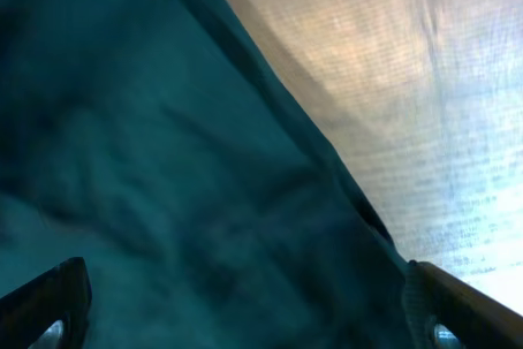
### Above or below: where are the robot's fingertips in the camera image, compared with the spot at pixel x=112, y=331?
above

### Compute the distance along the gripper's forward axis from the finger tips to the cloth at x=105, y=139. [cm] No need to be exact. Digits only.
7

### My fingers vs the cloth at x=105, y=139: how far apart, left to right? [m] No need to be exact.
0.06 left

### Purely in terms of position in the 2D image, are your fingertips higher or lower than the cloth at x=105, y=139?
lower

